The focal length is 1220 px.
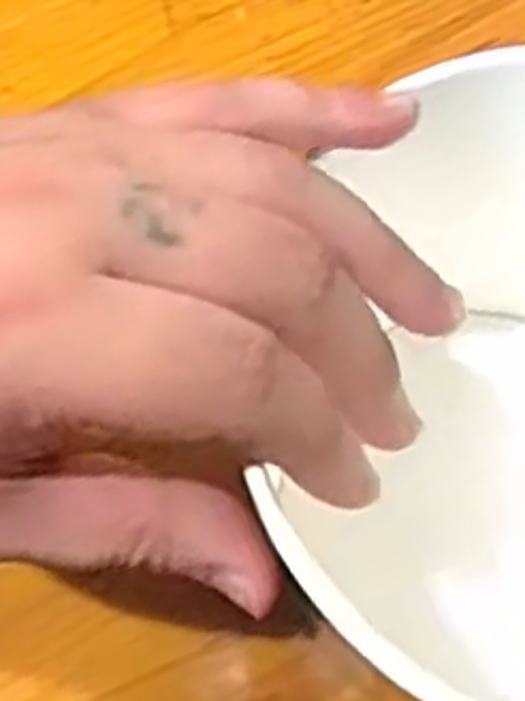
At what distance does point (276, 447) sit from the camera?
0.770 feet

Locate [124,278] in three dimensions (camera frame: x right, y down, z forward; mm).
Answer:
(-25, -13, 227)

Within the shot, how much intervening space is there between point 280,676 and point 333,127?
17.5cm

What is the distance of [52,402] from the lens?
221 mm

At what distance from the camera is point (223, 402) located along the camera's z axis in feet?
0.733

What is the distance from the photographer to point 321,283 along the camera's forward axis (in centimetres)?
23.8

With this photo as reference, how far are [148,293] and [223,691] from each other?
0.575ft

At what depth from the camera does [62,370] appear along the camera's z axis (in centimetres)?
21.9

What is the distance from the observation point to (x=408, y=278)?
26.3 centimetres

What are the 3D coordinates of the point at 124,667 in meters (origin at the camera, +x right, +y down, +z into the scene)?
(-0.039, 0.090, 0.366)

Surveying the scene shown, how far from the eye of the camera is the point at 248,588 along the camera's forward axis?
0.262 m

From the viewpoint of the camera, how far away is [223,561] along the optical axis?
0.858ft

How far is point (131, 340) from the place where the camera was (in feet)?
0.725

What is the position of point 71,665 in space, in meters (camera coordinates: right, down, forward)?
(-0.055, 0.089, 0.365)
